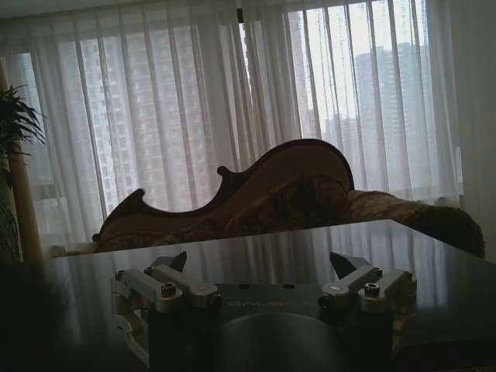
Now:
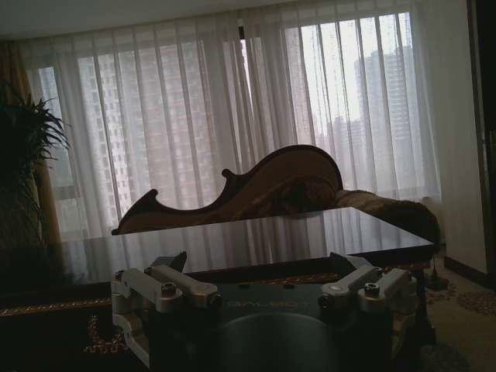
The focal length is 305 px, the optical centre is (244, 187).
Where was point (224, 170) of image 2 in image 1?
[220, 168]
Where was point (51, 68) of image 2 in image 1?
[28, 54]
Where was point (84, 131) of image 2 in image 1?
[66, 124]
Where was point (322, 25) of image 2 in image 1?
[329, 8]
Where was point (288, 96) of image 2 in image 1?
[291, 86]
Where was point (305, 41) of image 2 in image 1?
[311, 24]
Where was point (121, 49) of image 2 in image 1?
[106, 33]
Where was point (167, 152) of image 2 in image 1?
[158, 147]
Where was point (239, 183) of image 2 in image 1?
[237, 182]
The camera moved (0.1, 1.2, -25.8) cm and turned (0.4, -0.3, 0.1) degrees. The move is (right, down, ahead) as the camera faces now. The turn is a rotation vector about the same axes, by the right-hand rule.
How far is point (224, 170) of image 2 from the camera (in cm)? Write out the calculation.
In image 1: (220, 168)
Lens distortion: small
Without the rotation = (220, 168) rotated by (-0.4, 0.3, -0.1) degrees = (222, 170)
Parallax in x = 222 - 224 = -2 px, too small to triangulate
Depth by eye ≈ 220.3 cm
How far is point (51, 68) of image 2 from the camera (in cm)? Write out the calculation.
In image 1: (28, 54)
Lens distortion: small
Without the rotation = (28, 54) rotated by (-0.4, 0.3, -0.1) degrees = (31, 57)
Parallax in x = 31 - 51 = -20 px
Pixels from centre = 31 - 244 = -213 px
Depth = (focal length × move right - pixels from centre × move ahead) / parallax = (305 × 0.1 - (-213) × (-25.8)) / (-20) = (30.5 - 5495.4) / (-20) = -5464.9 / (-20) = 273.2 cm
